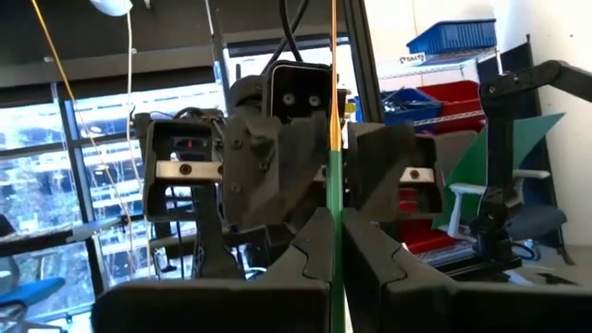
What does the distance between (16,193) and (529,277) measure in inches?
180.96

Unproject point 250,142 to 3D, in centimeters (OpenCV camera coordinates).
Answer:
(-2.6, -1.4, 15.7)

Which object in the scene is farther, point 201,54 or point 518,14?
point 201,54

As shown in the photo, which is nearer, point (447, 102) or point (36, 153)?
point (447, 102)

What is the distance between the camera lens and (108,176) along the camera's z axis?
3.125 metres

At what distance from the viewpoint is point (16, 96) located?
9.886 feet

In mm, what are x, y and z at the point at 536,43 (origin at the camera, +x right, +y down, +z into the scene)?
(1857, -992, 2320)

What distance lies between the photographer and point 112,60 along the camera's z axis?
3.033m

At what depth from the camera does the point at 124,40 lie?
3049mm

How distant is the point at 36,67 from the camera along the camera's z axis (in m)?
2.956

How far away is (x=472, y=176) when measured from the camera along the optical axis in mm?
1777

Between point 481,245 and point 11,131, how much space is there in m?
4.105

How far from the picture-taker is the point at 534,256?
233.9 centimetres

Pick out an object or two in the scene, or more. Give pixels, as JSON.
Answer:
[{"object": "green-handled utensil", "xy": [333, 139]}]

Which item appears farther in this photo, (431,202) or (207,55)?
(207,55)

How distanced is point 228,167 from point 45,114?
3.915 metres

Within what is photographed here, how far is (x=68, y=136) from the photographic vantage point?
3086 mm

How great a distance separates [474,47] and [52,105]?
4004 mm
